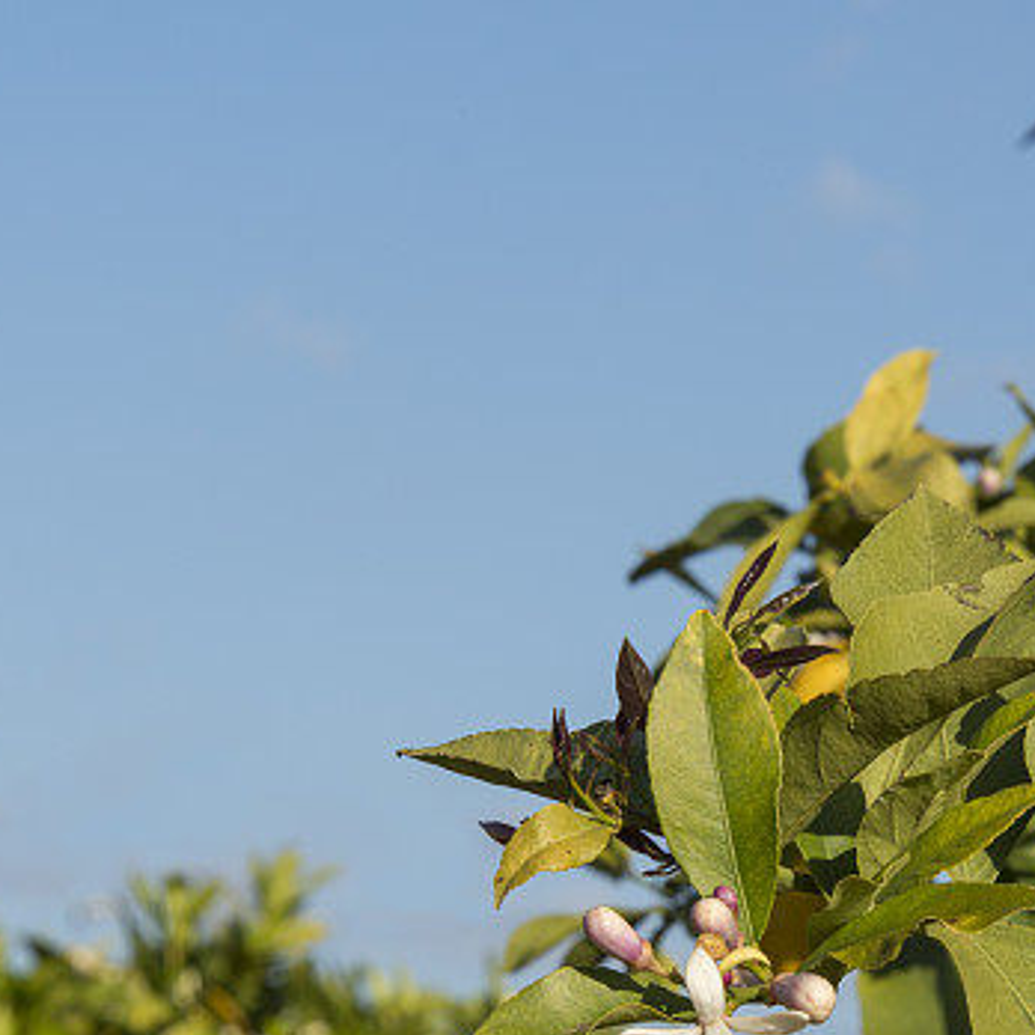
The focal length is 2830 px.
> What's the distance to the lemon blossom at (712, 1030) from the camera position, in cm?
Roughly 65.4 cm
